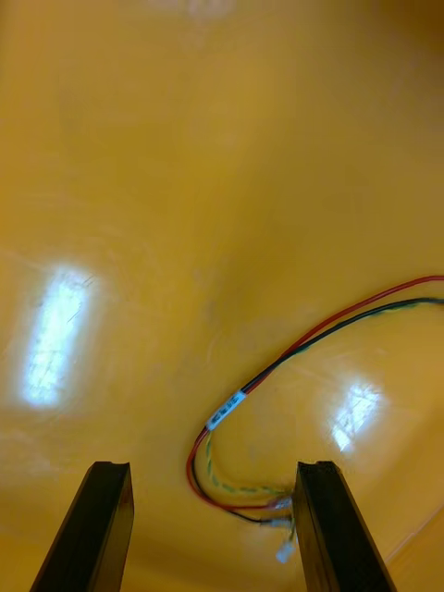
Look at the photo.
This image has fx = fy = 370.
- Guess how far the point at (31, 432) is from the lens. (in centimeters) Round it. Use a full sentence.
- The distance between the lens and the point at (31, 432) is 17 cm.
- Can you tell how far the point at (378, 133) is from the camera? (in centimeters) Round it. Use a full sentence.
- The distance from the camera to the point at (378, 133) is 13 cm.
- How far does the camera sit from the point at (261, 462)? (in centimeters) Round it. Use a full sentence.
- The distance from the camera to the point at (261, 462) is 18 cm.
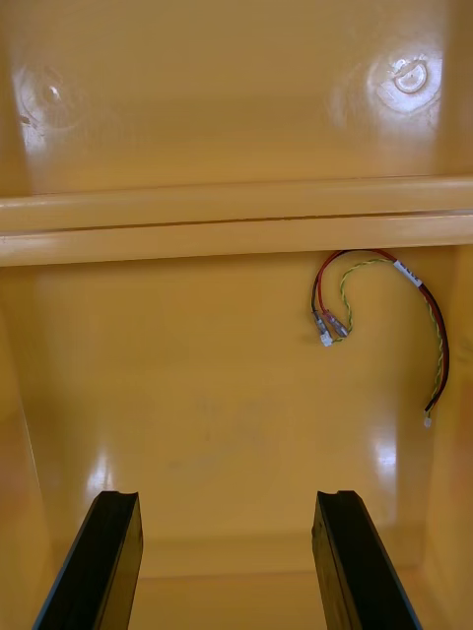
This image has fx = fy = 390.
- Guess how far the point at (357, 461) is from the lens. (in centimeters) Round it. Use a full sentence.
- The distance between the lens and the point at (357, 461) is 29 cm.
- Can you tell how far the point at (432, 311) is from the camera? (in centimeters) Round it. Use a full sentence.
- The distance from the camera to the point at (432, 311) is 26 cm.
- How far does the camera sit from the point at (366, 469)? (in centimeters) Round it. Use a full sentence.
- The distance from the camera to the point at (366, 469) is 30 cm.
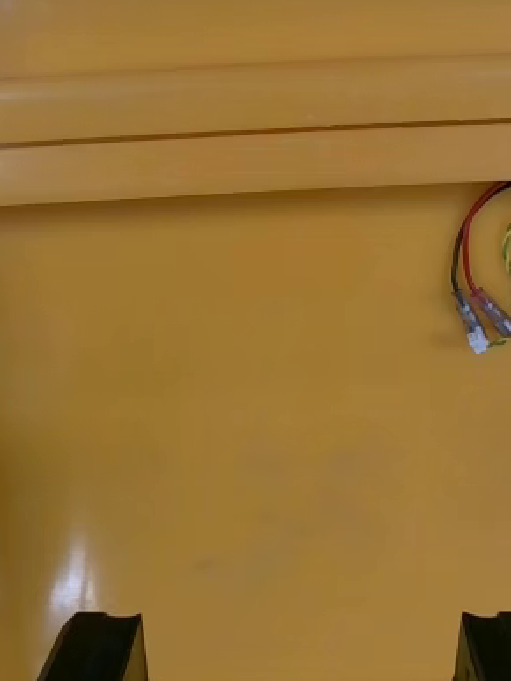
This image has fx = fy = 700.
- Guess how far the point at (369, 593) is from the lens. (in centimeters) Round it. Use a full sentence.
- The distance between the lens and the point at (369, 593) is 30 cm.
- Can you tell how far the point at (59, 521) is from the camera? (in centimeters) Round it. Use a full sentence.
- The distance from the camera to the point at (59, 521) is 30 cm.
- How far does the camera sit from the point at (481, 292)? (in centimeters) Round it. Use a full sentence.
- The distance from the camera to the point at (481, 292) is 26 cm.
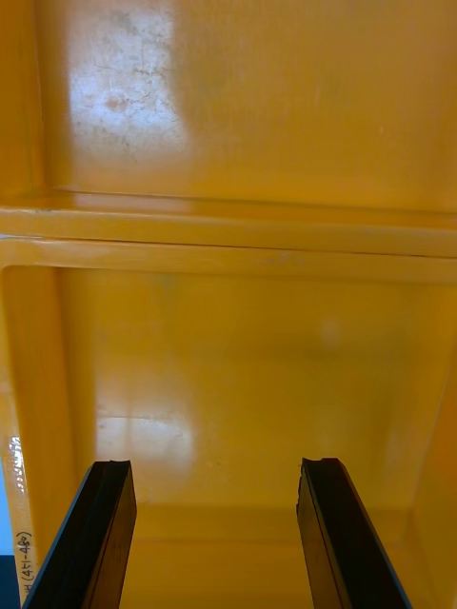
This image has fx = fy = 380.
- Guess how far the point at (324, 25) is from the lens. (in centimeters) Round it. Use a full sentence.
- The distance between the lens and the point at (324, 25) is 22 cm.
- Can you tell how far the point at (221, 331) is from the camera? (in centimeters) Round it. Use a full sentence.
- The distance from the camera to the point at (221, 331) is 28 cm.
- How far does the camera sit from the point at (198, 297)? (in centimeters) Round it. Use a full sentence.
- The distance from the camera to the point at (198, 297) is 27 cm.
